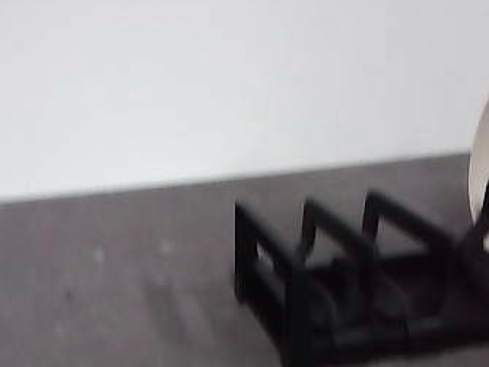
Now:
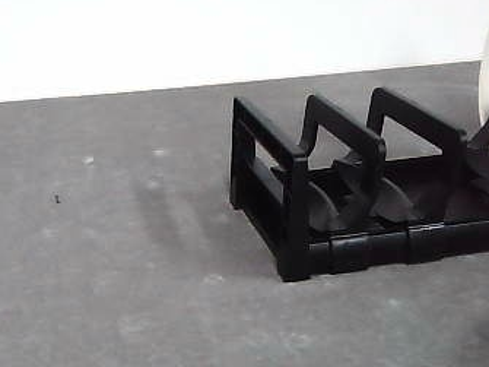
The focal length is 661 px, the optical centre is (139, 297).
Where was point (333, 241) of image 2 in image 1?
[334, 337]
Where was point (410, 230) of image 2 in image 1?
[409, 326]
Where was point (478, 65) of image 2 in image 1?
[469, 159]
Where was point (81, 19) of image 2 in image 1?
[90, 124]
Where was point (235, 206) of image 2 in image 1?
[240, 301]
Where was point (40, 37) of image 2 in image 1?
[52, 140]
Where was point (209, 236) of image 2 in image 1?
[215, 331]
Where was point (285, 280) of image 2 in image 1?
out of view
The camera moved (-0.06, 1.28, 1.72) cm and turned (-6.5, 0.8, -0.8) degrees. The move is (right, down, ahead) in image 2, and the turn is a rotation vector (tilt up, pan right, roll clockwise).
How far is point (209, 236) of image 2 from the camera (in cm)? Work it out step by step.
Match in image 1: (215, 331)
Lens distortion: small
Without the rotation = (215, 331) rotated by (6.5, -0.8, 0.8) degrees = (206, 257)
Shift in y = 257 - 236 = 21 px
Pixels from centre = 257 - 297 = -40 px
Depth = (focal length * move down - pixels from centre * move ahead) / shift = (661 * 1.28 - (-40) * 1.72) / 21 = (846.08 - (-68.8)) / 21 = 914.88 / 21 = 43.6 cm
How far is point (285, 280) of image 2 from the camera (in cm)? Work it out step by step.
Match in image 1: out of view, so can't triangulate
Depth by eye ≈ 39.3 cm
